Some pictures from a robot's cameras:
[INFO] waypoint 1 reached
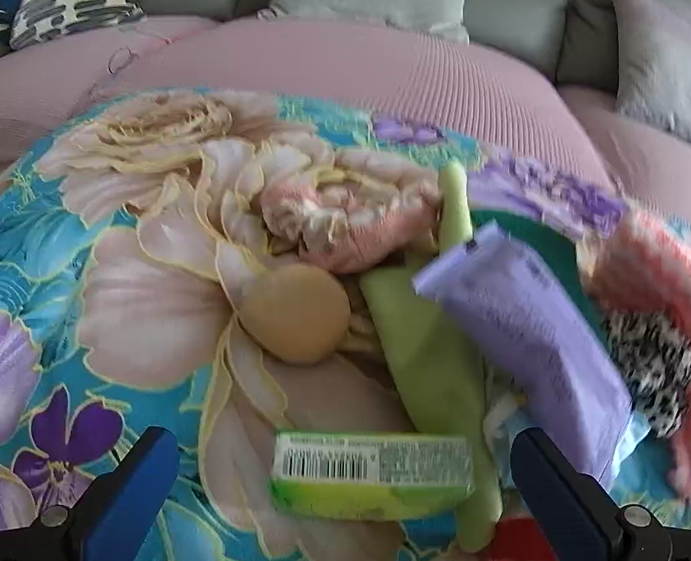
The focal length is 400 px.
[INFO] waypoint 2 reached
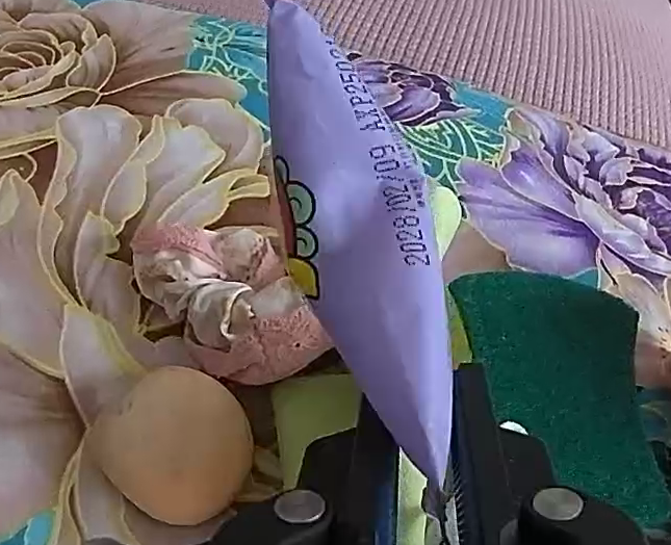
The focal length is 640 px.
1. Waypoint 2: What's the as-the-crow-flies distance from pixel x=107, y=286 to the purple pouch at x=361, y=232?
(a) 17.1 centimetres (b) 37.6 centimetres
a
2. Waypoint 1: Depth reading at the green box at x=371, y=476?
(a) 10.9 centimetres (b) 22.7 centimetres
a
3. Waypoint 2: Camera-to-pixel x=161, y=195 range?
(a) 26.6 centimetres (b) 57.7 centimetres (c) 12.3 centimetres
a
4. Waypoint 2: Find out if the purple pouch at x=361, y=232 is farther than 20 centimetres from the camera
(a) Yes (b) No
b
